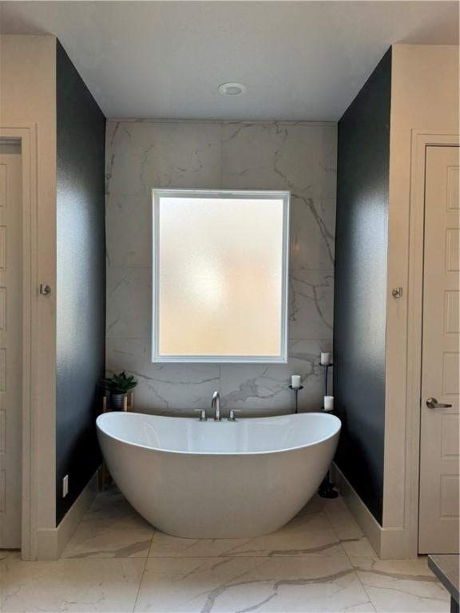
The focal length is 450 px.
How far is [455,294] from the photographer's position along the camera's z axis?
2.41 meters

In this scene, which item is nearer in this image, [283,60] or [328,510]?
[283,60]

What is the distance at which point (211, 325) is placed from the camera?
11.5ft

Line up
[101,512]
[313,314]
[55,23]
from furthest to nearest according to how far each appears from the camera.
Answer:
1. [313,314]
2. [101,512]
3. [55,23]

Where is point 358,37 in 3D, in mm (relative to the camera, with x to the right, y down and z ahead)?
(648, -1350, 2268)

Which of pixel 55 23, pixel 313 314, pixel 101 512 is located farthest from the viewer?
pixel 313 314

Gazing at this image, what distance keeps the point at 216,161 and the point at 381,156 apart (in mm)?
1297

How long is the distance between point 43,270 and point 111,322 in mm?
1120

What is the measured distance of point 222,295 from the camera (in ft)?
11.5

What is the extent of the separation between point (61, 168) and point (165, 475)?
1.72 metres

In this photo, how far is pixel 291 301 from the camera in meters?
3.43

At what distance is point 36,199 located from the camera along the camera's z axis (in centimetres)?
231

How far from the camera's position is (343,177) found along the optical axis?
3.26 m

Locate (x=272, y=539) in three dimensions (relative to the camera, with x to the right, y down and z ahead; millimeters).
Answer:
(243, 1326, 2562)

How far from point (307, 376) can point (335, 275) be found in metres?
0.79

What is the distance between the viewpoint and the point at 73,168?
2.61 meters

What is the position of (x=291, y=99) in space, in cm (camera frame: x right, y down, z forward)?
(40, -137, 298)

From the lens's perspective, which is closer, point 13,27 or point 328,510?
point 13,27

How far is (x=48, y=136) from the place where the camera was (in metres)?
2.30

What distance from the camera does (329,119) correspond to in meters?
3.33

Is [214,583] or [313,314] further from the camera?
[313,314]

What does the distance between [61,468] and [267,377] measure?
5.18 ft

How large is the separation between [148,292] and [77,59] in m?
1.56
